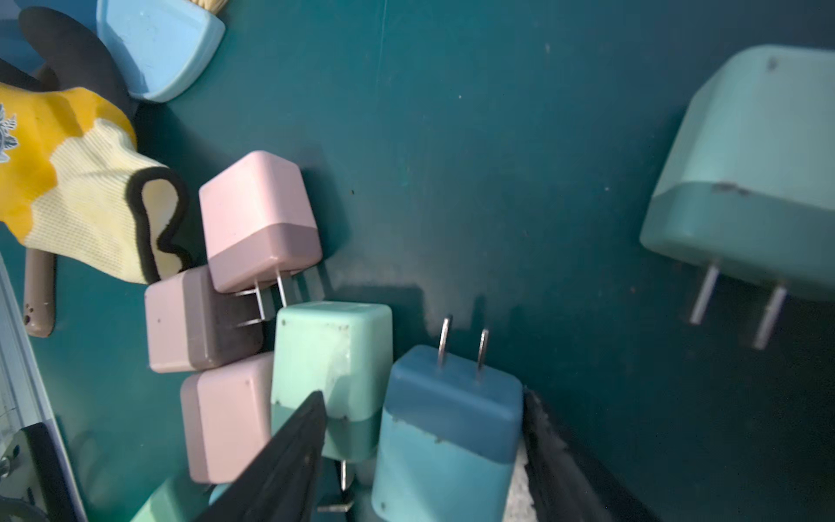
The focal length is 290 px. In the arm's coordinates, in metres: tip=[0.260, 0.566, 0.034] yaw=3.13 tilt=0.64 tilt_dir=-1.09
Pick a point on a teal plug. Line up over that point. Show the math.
Teal plug: pixel (447, 434)
Where the gripper would land: (432, 417)
Offset right in the image ≈ 0.008 m
Offset up in the image ≈ 0.001 m
Image right, in the arm's axes = (cos(yaw), sin(yaw)) = (cos(3.13), sin(3.13)) = (-1.000, 0.012)
Image up, in the arm's axes = (-sin(yaw), cos(yaw)) = (-0.012, -1.000)
Move = offset right × image right + offset up × image up = 0.008 × (-1.000, 0.012) + 0.001 × (-0.012, -1.000) = (-0.008, -0.001) m
Target = tip + move = (0.260, 0.566) + (-0.008, -0.001) = (0.252, 0.565) m
Distance to move = √((-0.008)² + (-0.001)²) = 0.008 m
Lined up to begin with (within 0.02 m)? 0.008 < 0.02, so yes
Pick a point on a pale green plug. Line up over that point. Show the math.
Pale green plug: pixel (331, 357)
Where the gripper would land: (432, 417)
Offset right in the image ≈ -0.033 m
Offset up in the image ≈ 0.016 m
Image right, in the arm's axes = (cos(yaw), sin(yaw)) = (cos(3.13), sin(3.13)) = (-1.000, 0.012)
Image up, in the arm's axes = (-sin(yaw), cos(yaw)) = (-0.012, -1.000)
Move = offset right × image right + offset up × image up = -0.033 × (-1.000, 0.012) + 0.016 × (-0.012, -1.000) = (0.033, -0.016) m
Target = tip + move = (0.260, 0.566) + (0.033, -0.016) = (0.293, 0.550) m
Distance to move = √(0.033² + (-0.016)²) = 0.037 m
Lined up to begin with (within 0.02 m)? 0.037 ≥ 0.02, so no
